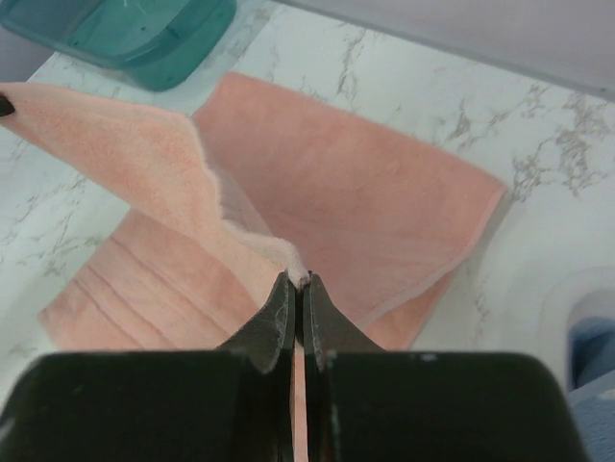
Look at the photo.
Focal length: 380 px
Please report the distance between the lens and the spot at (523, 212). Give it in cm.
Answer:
Approximately 33.7 centimetres
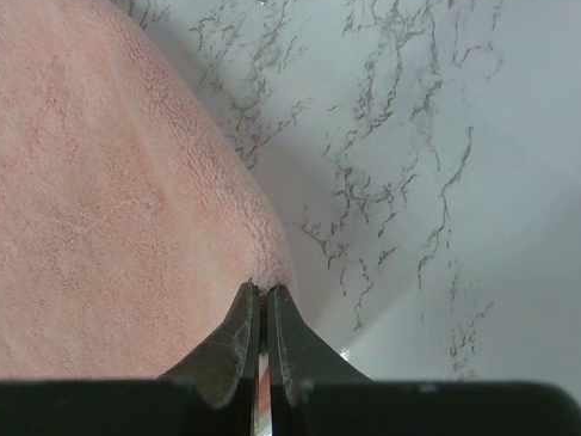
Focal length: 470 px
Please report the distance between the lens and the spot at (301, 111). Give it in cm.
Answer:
Approximately 21.1 centimetres
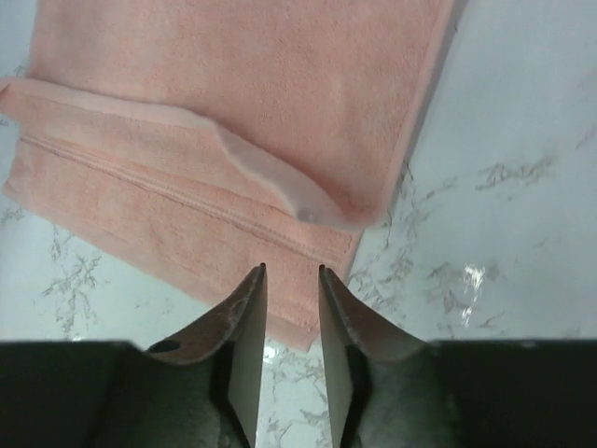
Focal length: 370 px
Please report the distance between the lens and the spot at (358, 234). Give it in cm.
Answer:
Approximately 22.9 centimetres
